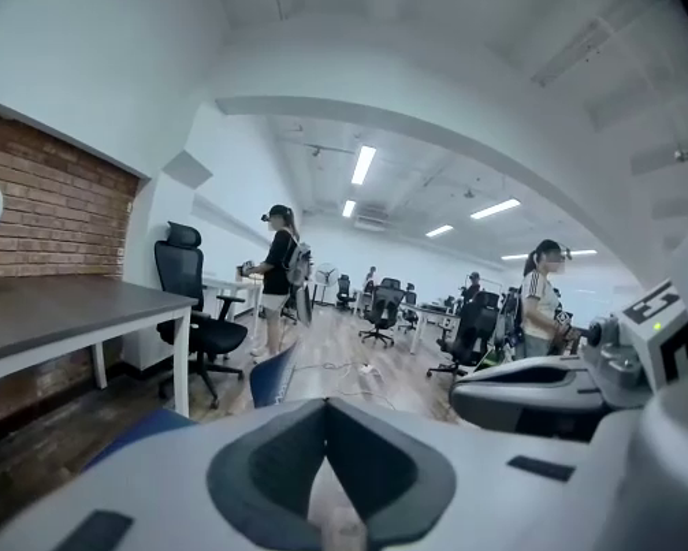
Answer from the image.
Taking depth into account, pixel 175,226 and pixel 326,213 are 439 cm apart.
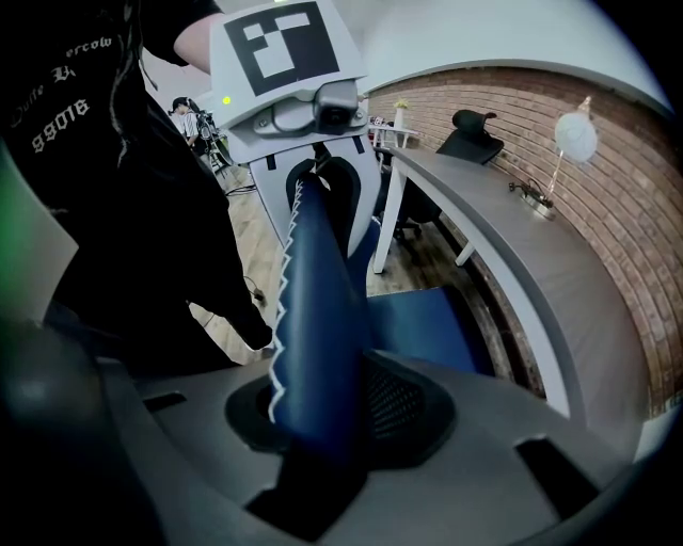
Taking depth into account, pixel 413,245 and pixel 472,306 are 63 cm apart.
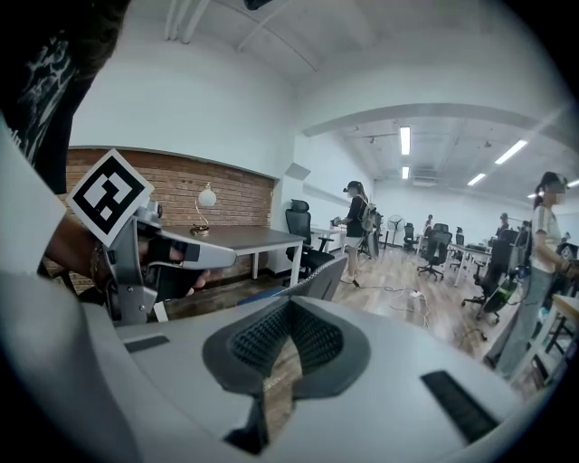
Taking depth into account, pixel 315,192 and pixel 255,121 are 162 cm apart.
